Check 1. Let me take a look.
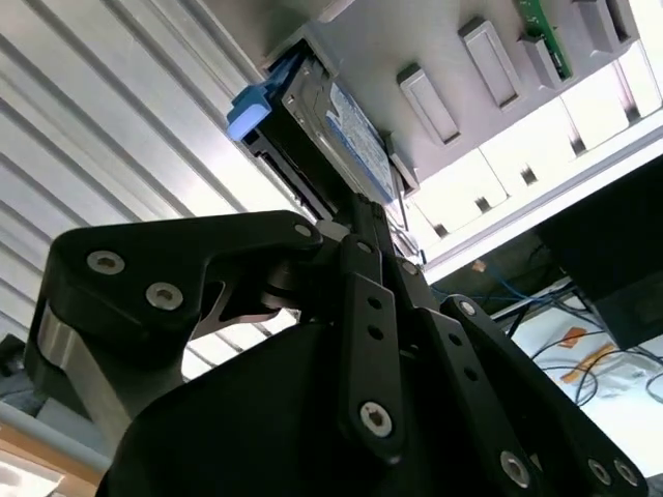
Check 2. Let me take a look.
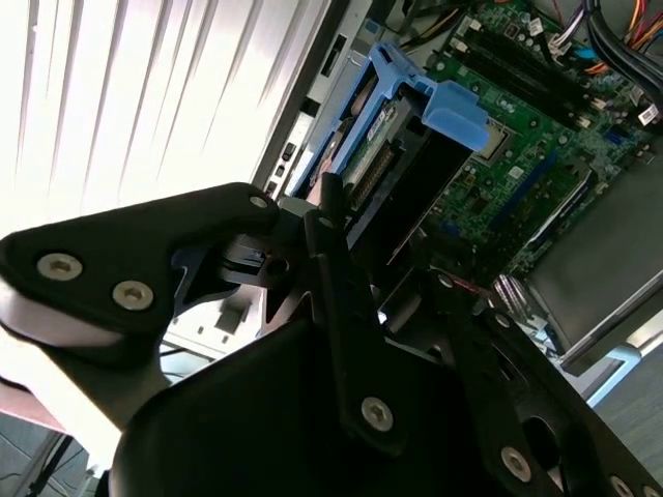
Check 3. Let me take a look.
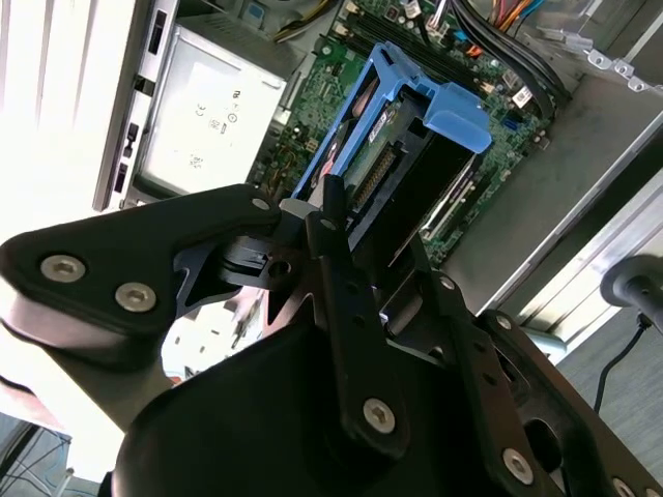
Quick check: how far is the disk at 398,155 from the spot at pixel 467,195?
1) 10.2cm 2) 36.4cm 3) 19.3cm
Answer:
2) 36.4cm
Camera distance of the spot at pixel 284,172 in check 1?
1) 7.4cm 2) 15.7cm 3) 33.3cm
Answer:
2) 15.7cm
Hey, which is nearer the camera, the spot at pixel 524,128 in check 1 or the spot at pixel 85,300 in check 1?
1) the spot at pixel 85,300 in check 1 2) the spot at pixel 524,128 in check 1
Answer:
1) the spot at pixel 85,300 in check 1
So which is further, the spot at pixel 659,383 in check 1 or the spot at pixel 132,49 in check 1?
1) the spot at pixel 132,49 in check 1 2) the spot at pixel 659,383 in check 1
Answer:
2) the spot at pixel 659,383 in check 1
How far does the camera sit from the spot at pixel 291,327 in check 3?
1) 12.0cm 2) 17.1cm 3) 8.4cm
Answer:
3) 8.4cm
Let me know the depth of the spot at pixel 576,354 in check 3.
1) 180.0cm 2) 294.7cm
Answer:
1) 180.0cm
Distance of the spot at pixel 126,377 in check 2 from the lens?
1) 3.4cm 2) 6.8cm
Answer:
2) 6.8cm
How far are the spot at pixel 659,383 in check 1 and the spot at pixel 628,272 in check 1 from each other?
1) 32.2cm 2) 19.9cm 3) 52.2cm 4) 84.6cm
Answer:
4) 84.6cm
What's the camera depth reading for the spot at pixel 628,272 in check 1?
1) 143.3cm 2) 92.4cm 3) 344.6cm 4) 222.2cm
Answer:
2) 92.4cm
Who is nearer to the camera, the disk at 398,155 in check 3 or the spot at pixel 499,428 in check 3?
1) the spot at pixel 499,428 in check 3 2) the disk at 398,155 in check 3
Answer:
1) the spot at pixel 499,428 in check 3
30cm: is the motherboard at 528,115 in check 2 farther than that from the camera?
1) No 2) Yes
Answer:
2) Yes
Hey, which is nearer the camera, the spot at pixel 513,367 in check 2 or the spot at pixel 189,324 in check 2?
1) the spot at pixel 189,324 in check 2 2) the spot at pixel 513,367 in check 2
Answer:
2) the spot at pixel 513,367 in check 2
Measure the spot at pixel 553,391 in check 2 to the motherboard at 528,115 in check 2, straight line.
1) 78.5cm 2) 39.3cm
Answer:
2) 39.3cm
